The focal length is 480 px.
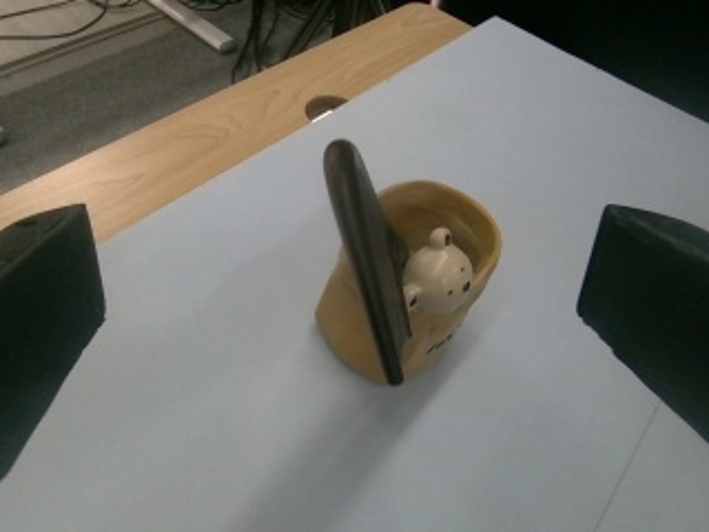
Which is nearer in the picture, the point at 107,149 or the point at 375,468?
the point at 375,468

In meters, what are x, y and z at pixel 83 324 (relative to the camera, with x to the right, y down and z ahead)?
(-0.045, 0.010, 0.076)

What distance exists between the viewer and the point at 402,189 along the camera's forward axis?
9.71 inches

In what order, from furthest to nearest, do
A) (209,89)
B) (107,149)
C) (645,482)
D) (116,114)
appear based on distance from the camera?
(209,89)
(116,114)
(107,149)
(645,482)

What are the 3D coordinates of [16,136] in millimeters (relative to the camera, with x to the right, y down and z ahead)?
(-883, -340, 1173)

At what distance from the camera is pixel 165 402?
23.7 cm

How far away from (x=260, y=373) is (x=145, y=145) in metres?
0.225

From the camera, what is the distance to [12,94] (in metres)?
1.257

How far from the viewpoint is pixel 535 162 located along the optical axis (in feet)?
1.309

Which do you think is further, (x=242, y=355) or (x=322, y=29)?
(x=322, y=29)

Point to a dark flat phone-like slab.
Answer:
[364,253]

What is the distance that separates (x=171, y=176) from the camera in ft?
1.160

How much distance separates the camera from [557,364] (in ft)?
0.959

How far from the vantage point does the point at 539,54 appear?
501 millimetres

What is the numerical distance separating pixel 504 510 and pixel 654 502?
0.263ft

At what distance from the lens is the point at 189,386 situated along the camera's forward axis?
0.244 meters

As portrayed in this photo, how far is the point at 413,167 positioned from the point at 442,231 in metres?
0.192

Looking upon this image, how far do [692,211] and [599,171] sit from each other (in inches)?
2.87
